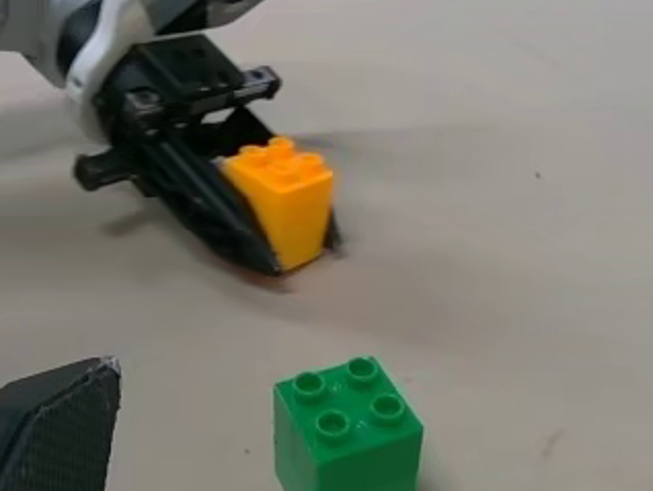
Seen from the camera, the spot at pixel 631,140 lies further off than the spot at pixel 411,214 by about 2.6 inches.
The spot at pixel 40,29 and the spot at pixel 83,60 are 1.5 inches apart.
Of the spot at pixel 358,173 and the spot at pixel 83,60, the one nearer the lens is the spot at pixel 83,60.
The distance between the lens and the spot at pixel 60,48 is 13.2 inches.
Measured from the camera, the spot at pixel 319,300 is 11.7 inches away.
